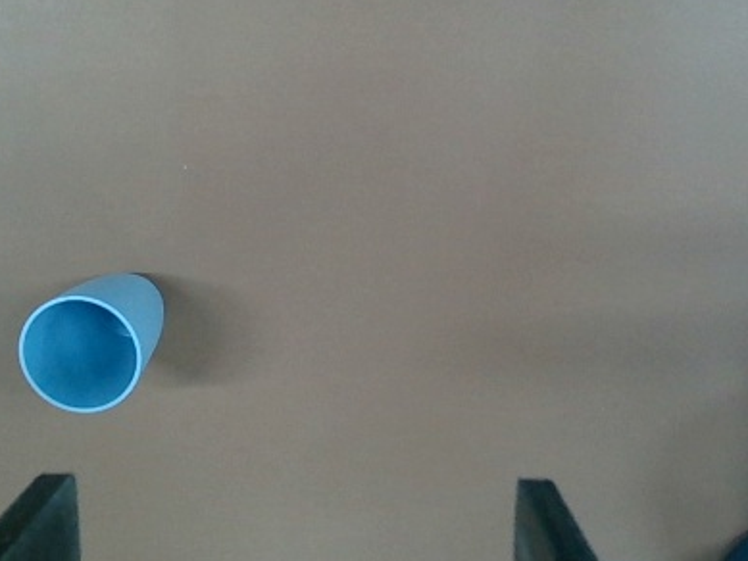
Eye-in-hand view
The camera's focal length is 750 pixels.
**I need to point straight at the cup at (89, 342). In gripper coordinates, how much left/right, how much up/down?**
0.175m left / 0.067m down.

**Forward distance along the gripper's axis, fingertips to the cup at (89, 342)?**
0.367m.

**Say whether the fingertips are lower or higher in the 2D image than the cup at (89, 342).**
Lower.

